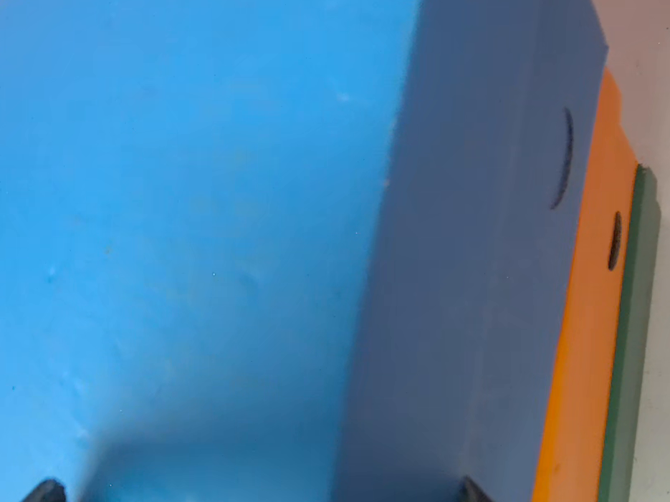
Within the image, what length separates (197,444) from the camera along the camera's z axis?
81mm

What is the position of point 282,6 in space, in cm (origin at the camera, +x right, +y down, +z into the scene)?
(-1.0, -4.2, 8.6)

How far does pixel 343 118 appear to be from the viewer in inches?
2.96

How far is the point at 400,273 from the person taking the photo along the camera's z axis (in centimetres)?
7.4

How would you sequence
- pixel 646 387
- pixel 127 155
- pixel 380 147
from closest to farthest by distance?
pixel 380 147 < pixel 127 155 < pixel 646 387

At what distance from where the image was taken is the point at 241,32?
3.60 inches

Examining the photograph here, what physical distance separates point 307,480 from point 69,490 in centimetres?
6.5

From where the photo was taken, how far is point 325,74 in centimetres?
7.8

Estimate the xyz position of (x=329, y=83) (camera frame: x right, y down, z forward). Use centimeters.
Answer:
(-0.1, -2.5, 7.8)

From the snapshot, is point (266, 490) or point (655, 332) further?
point (655, 332)

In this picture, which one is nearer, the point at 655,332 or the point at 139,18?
the point at 139,18

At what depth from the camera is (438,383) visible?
3.33 inches

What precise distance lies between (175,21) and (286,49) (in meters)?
0.039

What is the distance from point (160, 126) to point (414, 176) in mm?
60

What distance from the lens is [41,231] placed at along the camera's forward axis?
0.425ft

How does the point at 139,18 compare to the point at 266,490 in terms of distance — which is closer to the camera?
the point at 266,490

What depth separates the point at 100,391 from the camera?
99mm

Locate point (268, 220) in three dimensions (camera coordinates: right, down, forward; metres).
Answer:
(-0.012, -0.005, 0.080)

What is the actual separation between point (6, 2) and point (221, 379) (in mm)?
213

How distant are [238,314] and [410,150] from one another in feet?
0.122

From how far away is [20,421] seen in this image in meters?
0.118

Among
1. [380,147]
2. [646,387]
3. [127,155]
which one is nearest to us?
[380,147]

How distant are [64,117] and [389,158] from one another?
0.113 meters
